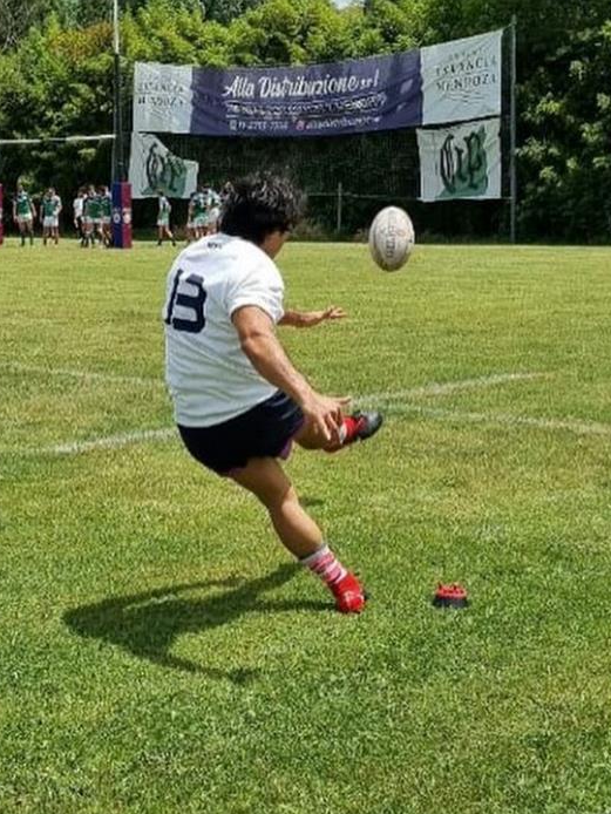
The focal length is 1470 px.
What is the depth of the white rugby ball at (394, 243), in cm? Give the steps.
Endpoints: (391, 205), (391, 272)
True size ≈ 35.2 cm
Apparent size = 272 - 205 = 67 px
Distance from the camera = focal length * true size / apparent size = 1470 * 35.2 / 67 = 772.3 cm
